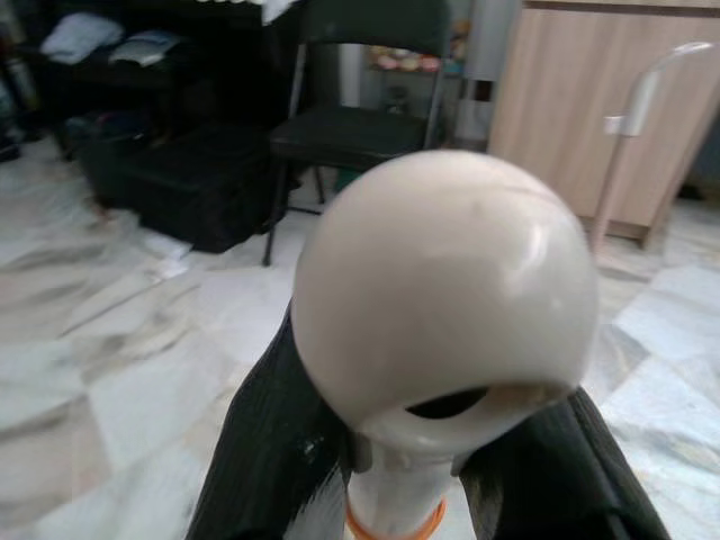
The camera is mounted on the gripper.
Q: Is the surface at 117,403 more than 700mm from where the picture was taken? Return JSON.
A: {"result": true}
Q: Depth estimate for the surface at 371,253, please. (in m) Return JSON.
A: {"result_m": 0.063}
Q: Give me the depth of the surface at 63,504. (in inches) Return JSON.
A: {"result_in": 31.7}
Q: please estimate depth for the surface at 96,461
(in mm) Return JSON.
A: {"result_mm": 858}
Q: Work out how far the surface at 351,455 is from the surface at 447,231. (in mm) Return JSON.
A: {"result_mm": 42}
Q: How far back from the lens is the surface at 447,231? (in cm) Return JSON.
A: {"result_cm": 6.1}
